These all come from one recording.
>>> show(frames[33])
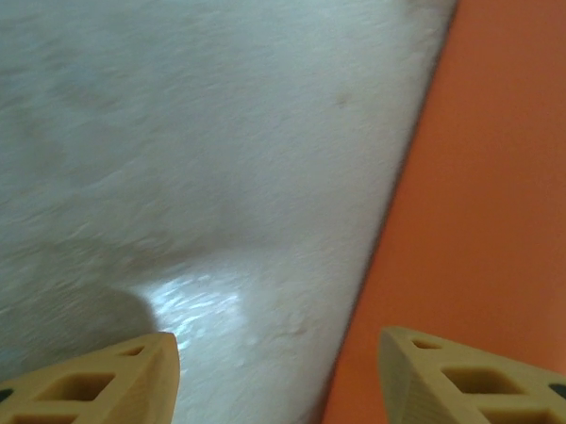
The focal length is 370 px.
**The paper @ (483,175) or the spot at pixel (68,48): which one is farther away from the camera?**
paper @ (483,175)

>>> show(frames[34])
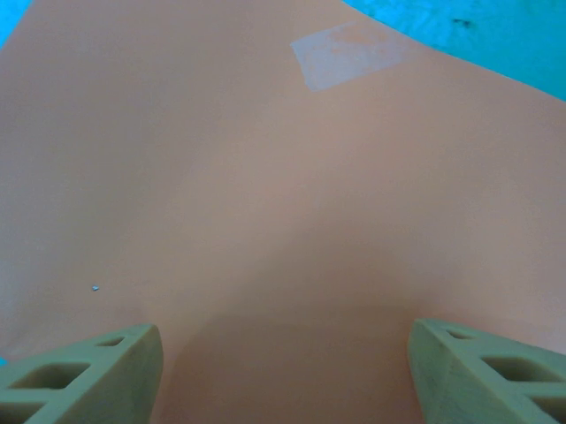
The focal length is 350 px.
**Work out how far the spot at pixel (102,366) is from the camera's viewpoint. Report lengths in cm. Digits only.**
6.9

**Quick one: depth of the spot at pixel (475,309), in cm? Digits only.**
12.4

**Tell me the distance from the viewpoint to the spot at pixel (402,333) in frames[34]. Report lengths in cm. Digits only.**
12.1

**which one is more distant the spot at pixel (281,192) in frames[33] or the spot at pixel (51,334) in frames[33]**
spot at pixel (281,192) in frames[33]

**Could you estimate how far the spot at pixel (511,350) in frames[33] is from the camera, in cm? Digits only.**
10.6

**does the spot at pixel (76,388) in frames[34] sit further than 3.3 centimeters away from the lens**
yes

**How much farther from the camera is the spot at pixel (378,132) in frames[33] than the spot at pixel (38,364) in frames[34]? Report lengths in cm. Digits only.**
6.1

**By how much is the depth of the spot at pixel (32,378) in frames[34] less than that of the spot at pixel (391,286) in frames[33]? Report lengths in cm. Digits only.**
7.0

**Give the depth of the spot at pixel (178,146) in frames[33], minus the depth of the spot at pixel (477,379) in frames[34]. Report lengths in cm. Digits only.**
2.6

